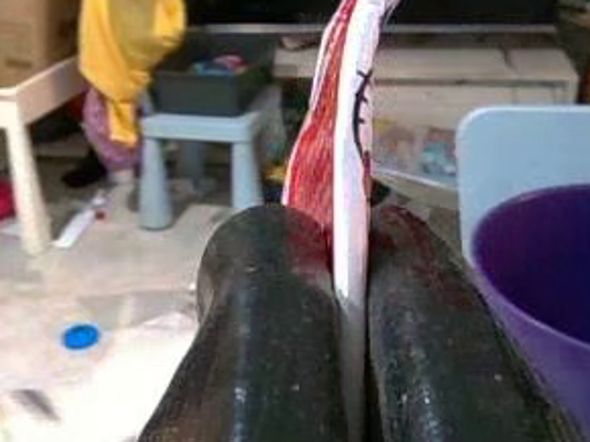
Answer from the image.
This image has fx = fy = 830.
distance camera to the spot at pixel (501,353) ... 68 millimeters
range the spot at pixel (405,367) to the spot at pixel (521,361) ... 10 millimeters
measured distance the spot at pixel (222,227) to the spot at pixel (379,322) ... 21 millimeters
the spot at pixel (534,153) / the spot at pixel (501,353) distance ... 831 millimeters
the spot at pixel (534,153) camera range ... 862 millimeters
